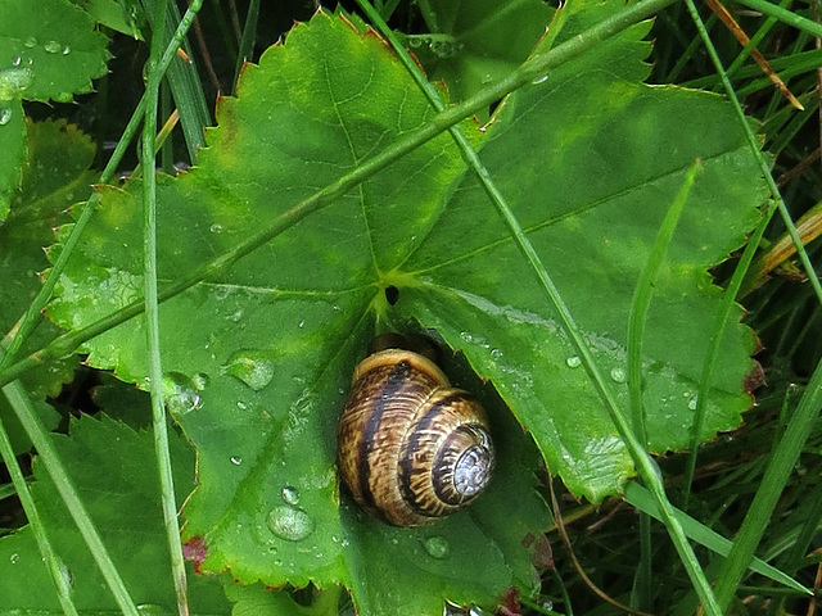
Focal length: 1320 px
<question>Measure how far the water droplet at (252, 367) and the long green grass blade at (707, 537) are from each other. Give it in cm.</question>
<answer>Approximately 5.6 centimeters</answer>
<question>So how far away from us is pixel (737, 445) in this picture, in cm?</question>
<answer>Approximately 17.9 centimeters</answer>
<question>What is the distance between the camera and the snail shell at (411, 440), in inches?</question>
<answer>Approximately 6.4 inches</answer>
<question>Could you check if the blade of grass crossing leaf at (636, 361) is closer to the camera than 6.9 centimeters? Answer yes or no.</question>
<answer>No</answer>
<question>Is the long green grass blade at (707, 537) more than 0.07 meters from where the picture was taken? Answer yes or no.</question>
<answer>Yes</answer>
